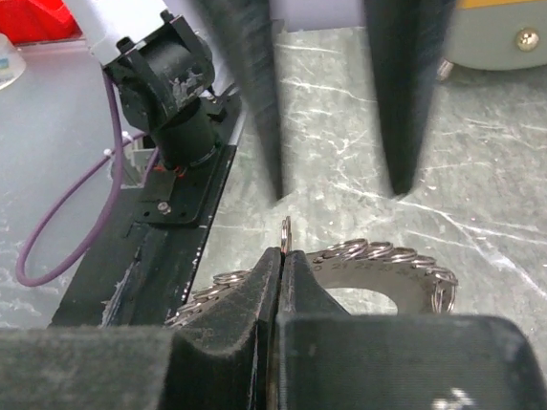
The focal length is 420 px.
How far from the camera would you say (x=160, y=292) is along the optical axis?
37.4 centimetres

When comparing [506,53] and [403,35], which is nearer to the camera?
[403,35]

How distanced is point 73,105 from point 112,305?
0.358 m

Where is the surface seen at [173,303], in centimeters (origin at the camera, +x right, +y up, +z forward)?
(-8.6, -8.5, 36.5)

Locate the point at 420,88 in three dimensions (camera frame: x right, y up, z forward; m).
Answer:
(0.033, 0.026, 0.091)

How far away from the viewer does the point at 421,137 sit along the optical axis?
0.313ft

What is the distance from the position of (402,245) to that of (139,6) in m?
0.299

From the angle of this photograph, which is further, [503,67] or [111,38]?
[503,67]

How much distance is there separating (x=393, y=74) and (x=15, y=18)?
2.802 feet

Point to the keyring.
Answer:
(387, 267)

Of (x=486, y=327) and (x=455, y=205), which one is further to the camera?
(x=455, y=205)

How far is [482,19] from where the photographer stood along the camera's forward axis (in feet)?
1.309

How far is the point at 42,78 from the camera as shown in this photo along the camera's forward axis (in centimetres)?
68.2

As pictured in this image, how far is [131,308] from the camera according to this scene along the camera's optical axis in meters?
0.369

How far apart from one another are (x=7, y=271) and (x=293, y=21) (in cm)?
49.7

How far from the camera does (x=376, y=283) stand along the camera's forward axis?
0.530ft

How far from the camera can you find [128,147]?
517 millimetres

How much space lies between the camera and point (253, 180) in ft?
1.449
